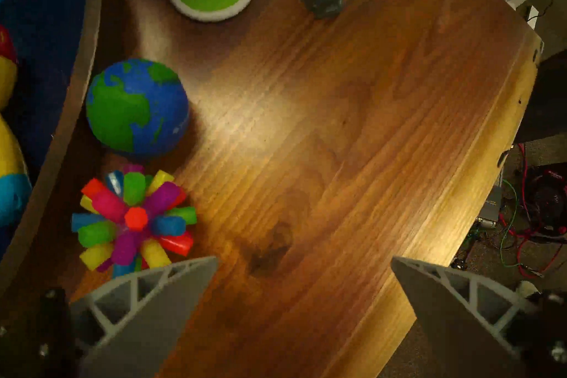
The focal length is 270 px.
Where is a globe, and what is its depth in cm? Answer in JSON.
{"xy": [136, 99], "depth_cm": 13.7}
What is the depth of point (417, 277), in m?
0.091
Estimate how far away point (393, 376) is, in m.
1.008
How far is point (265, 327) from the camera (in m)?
0.206
